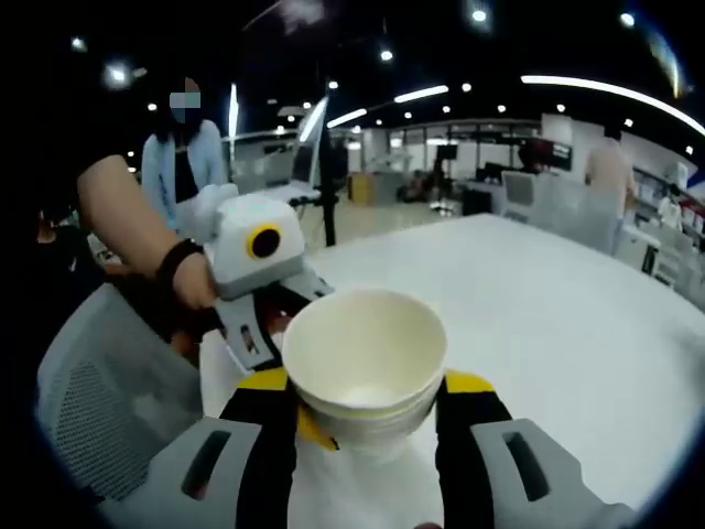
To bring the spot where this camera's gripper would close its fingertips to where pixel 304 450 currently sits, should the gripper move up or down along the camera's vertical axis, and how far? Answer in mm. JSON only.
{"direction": "down", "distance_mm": 108}

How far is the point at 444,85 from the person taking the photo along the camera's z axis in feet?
10.08

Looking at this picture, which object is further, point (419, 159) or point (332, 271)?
point (419, 159)

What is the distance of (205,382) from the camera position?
21.3 cm

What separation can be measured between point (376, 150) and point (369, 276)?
19.035ft

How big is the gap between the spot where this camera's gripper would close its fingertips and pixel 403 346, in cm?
2.7

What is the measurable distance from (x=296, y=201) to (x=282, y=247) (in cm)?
38.8

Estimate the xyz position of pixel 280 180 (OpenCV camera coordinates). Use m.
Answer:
(-2.091, -2.179, 5.264)

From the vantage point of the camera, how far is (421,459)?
14.8 centimetres

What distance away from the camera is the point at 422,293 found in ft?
1.32

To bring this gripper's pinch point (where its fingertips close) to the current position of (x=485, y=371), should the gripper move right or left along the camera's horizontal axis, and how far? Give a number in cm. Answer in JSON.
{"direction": "right", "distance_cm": 13.2}

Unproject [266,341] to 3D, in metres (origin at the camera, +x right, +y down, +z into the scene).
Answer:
(-0.067, 0.050, 0.144)

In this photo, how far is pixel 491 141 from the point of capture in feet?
13.99

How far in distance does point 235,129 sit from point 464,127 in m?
5.63

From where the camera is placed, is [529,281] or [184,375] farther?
[529,281]

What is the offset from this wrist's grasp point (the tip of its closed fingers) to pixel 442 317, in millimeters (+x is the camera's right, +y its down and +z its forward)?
(106, 21, 207)

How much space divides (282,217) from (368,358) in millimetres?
108

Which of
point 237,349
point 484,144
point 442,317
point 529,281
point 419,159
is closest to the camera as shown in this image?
point 237,349

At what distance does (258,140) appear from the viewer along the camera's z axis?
4.79 metres

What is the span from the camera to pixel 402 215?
443.9 centimetres

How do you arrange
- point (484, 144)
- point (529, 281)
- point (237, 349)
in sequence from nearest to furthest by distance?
point (237, 349) → point (529, 281) → point (484, 144)

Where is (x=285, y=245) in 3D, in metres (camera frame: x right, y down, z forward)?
(-0.057, -0.016, 0.162)

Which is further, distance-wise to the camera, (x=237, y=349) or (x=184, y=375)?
(x=184, y=375)

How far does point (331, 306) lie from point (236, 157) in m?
6.27

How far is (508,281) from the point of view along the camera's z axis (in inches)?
16.66

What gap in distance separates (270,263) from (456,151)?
15.637 ft

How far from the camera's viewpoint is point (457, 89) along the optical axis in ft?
10.91
